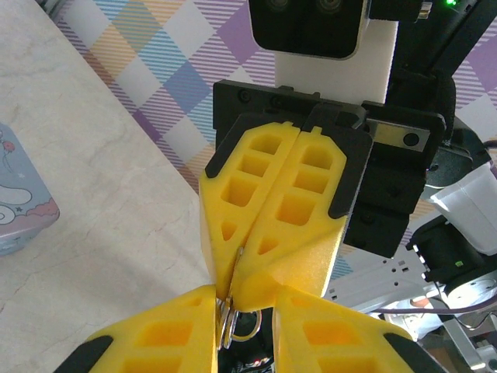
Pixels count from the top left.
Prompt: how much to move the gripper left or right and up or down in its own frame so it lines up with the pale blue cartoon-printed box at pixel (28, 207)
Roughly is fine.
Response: left by 220mm, down by 81mm

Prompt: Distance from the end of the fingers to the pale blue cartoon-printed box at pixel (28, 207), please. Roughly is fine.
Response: 308mm

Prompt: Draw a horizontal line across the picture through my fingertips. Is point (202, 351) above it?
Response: no

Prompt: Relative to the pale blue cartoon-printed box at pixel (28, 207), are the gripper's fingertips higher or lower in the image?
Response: lower

